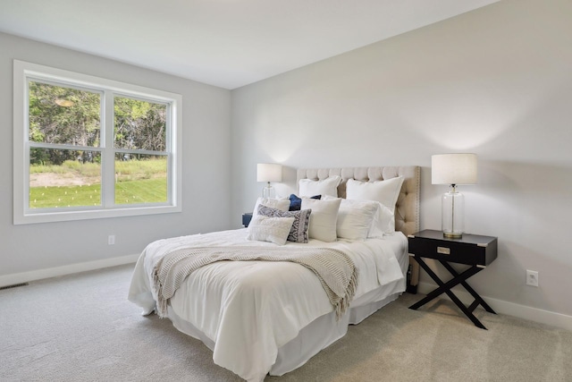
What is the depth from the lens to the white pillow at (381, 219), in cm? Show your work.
Edges: (378, 202), (378, 237)
Physical size across the view ≈ 33.9 cm
Size in pixels = 237 − 202 = 35 px
Focal length ≈ 310 px
Distance from the camera = focal length × physical size / size in pixels = 310 × 33.9 / 35 = 300.3 cm
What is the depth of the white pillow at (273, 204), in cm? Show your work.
Edges: (253, 209), (289, 202)
Physical size across the view ≈ 36.5 cm
Size in pixels = √((289 − 253)² + (209 − 202)²) = 37 px
Distance from the camera = focal length × physical size / size in pixels = 310 × 36.5 / 37 = 305.8 cm
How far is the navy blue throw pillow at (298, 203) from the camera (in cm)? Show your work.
Edges: (288, 198), (321, 198)
Physical size across the view ≈ 33.0 cm
Size in pixels = 321 − 288 = 33 px
Distance from the camera = focal length × physical size / size in pixels = 310 × 33.0 / 33 = 310.0 cm
